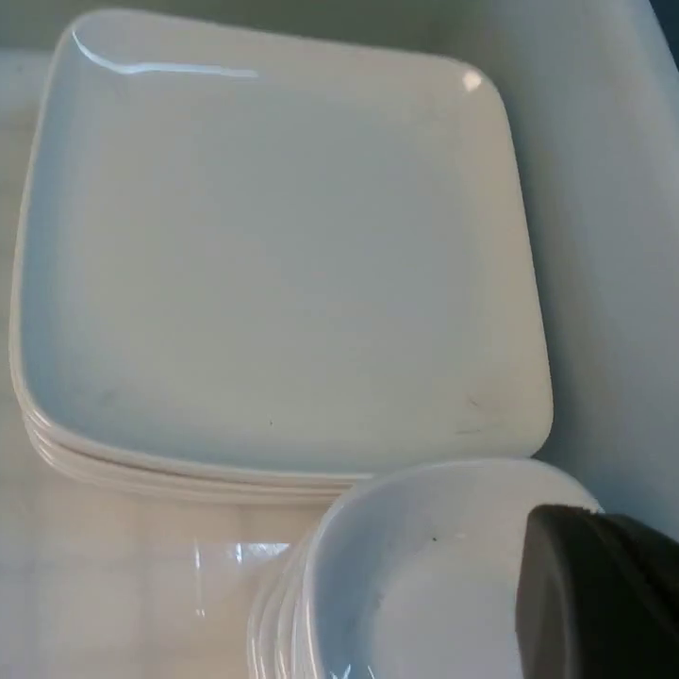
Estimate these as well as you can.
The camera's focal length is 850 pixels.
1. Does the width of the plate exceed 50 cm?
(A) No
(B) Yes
(A) No
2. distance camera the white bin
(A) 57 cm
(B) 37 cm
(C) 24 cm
(B) 37 cm
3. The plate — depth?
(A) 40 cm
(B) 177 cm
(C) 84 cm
(A) 40 cm
